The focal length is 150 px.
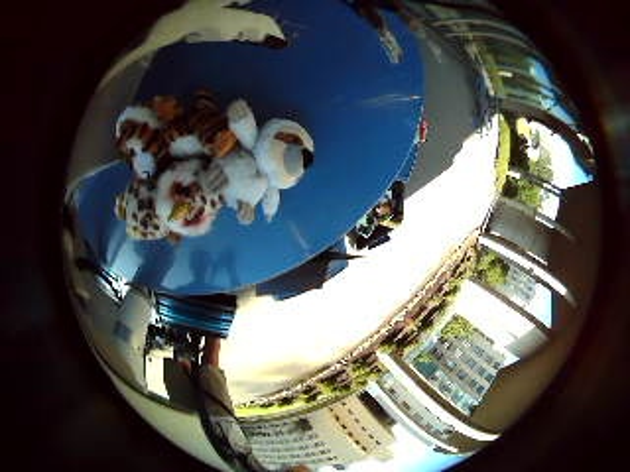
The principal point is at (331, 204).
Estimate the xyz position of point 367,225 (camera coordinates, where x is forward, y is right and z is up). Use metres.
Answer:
(1.035, 0.261, -0.050)

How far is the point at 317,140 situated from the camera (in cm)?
22.8

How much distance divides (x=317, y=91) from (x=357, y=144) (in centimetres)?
12.0

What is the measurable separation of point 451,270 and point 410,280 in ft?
11.244

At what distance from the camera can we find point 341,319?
2031 mm

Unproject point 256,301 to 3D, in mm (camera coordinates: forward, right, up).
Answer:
(1133, -650, -742)

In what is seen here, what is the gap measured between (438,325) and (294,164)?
7.049 m

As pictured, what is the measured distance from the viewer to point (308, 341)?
71.31 inches

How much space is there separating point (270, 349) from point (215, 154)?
231.5 cm

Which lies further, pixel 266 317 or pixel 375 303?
pixel 375 303

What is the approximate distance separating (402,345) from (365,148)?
21.073ft

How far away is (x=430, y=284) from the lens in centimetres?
386.5

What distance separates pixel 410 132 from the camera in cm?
32.0

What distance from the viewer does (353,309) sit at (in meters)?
2.100

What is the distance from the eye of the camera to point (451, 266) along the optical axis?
4615mm

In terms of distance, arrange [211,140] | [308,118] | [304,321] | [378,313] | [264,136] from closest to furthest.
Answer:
1. [211,140]
2. [264,136]
3. [308,118]
4. [304,321]
5. [378,313]

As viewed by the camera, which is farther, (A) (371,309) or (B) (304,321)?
(A) (371,309)

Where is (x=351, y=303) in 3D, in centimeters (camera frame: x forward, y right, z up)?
(202.0, 31.6, -127.0)

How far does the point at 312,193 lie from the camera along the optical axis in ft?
0.857

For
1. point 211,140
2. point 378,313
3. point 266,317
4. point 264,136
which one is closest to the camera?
point 211,140

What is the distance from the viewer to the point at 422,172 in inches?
69.41

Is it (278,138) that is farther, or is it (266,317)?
(266,317)

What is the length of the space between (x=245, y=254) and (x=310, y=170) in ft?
0.615
